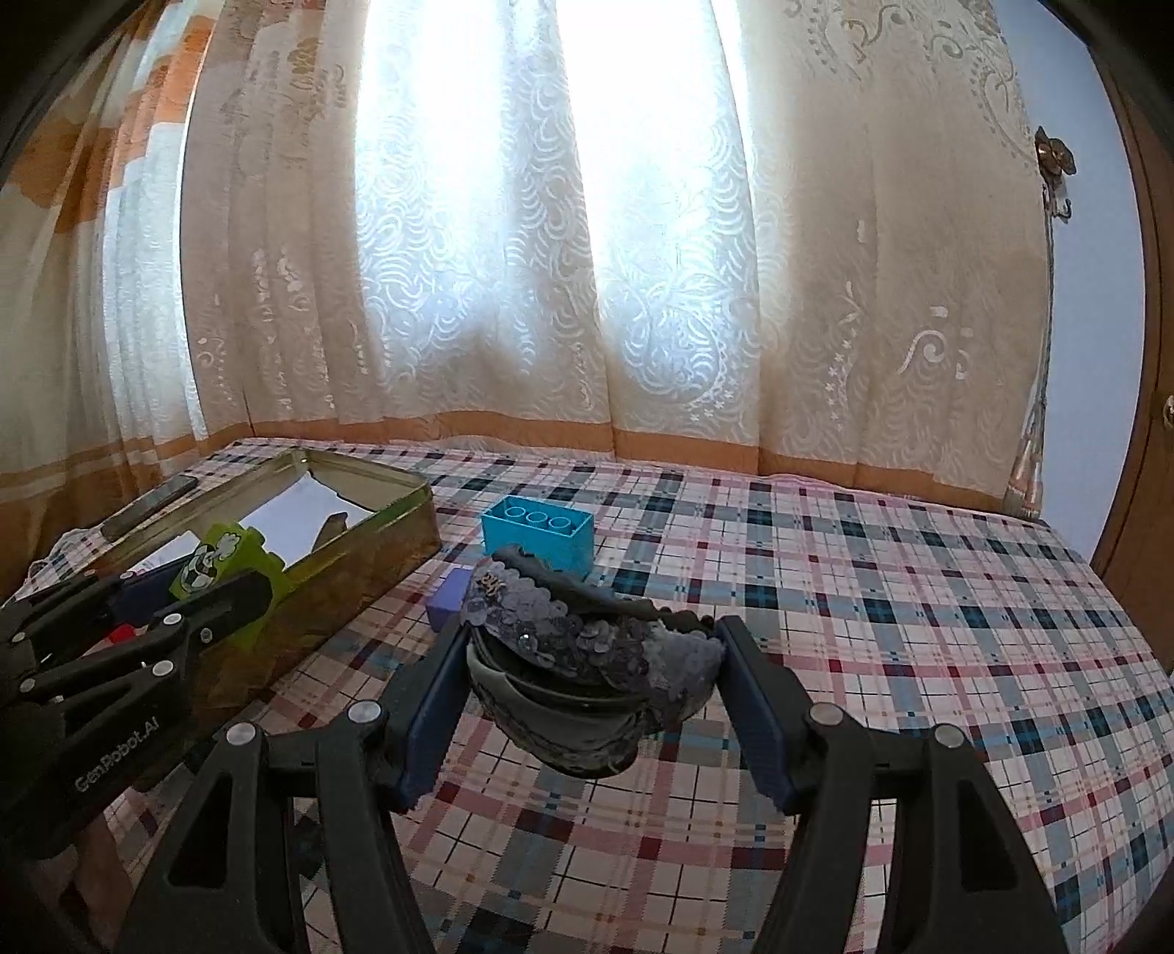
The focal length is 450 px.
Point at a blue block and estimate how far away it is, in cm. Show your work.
Pixel: (560, 534)
Opposite edges: (481, 518), (593, 547)
Span in pixels = sqrt((593 - 481)^2 + (547 - 518)^2) = 116 px
True span ≈ 7.1 cm
Depth = focal length * true span / span in pixels = 450 * 7.1 / 116 = 27.5 cm
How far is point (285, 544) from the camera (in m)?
0.297
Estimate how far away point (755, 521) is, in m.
0.348
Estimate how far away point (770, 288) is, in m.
0.342
